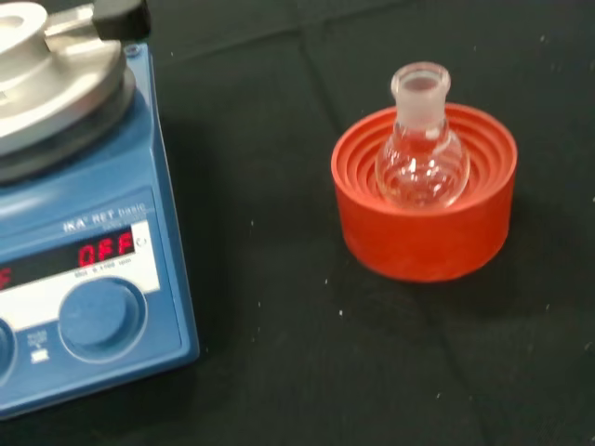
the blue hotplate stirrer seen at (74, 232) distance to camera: 292 millimetres
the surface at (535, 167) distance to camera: 346 millimetres
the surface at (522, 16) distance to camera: 475 millimetres
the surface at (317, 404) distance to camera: 258 millimetres
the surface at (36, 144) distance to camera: 309 millimetres
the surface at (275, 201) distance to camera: 363 millimetres
